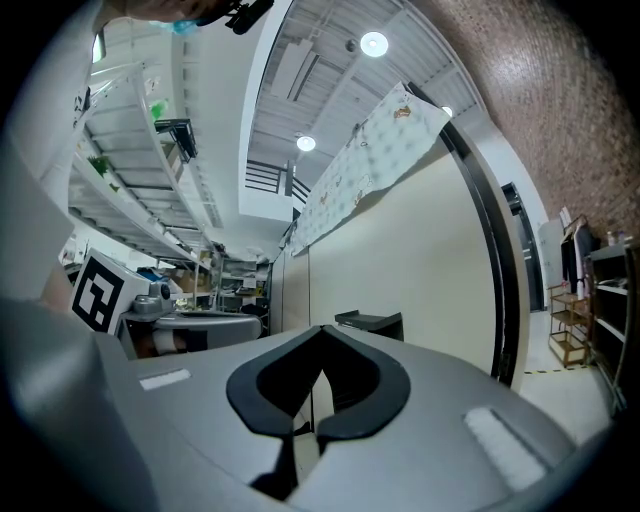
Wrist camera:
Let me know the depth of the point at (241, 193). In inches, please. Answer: 95.1 inches.
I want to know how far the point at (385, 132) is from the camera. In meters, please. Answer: 0.420 meters.
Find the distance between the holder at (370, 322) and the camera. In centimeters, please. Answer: 32.1 centimeters.
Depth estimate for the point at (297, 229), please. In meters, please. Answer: 1.276 meters.
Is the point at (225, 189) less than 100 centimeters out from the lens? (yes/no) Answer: No.
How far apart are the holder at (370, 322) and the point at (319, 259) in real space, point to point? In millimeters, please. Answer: 546 millimeters.
